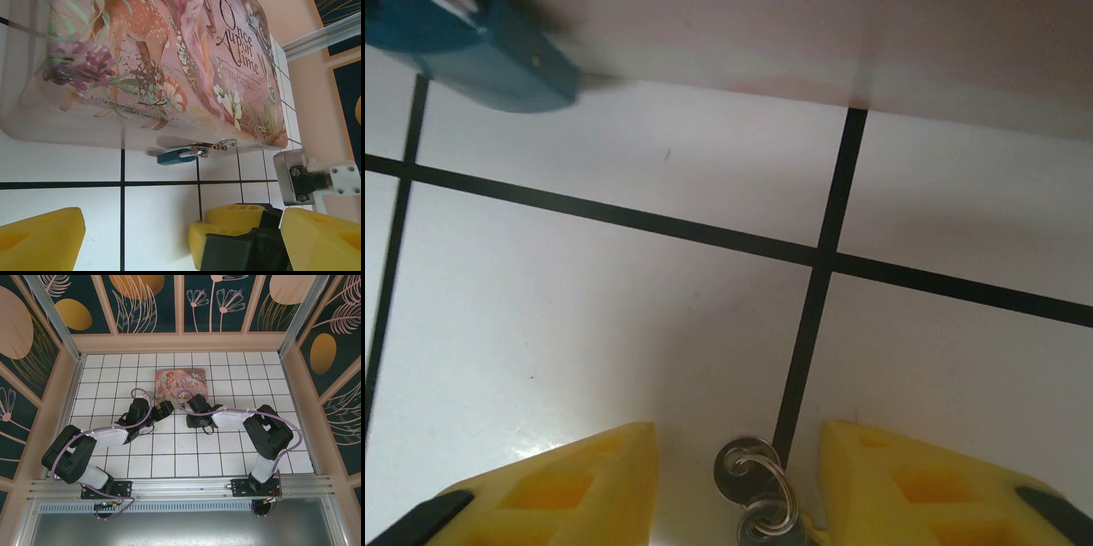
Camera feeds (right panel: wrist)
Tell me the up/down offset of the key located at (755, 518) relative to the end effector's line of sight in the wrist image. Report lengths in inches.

0.6 down

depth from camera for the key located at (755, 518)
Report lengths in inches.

3.7

